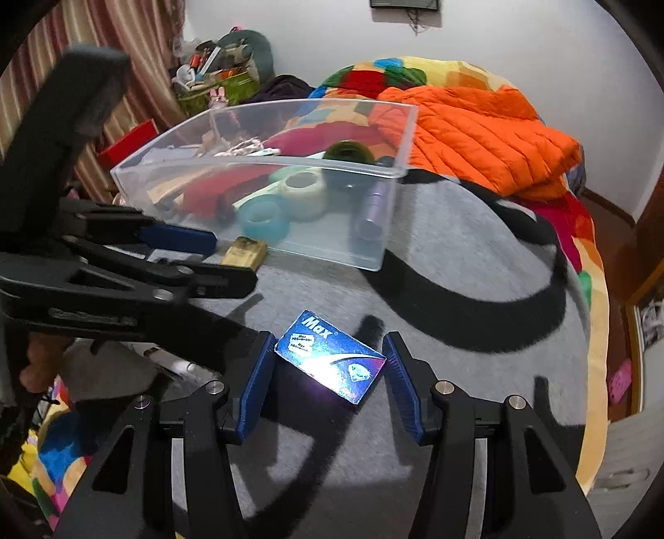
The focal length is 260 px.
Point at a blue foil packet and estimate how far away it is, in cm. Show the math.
Position in the image: (321, 350)
Endpoints: (287, 330), (372, 382)
Span in pixels = √((372 − 287)² + (382 − 330)²) = 100 px
Actual span ≈ 4.6 cm
Distance from the camera = focal length × actual span / span in pixels = 260 × 4.6 / 100 = 12.0 cm
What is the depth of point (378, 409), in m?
0.108
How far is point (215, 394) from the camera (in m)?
0.071
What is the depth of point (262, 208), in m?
0.150
